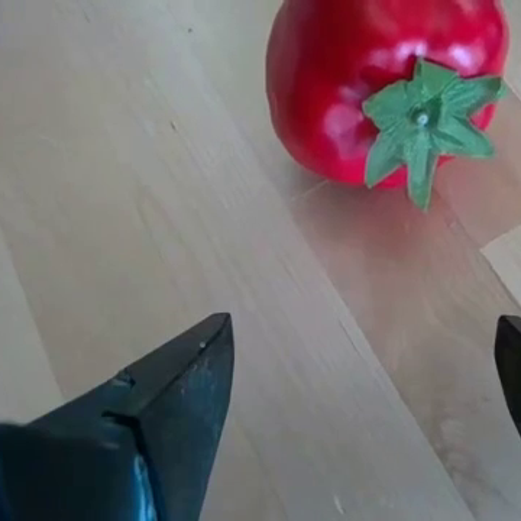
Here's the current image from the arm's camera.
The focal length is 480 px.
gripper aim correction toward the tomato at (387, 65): right by 0.005 meters / up by 0.060 meters
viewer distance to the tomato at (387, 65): 0.120 meters
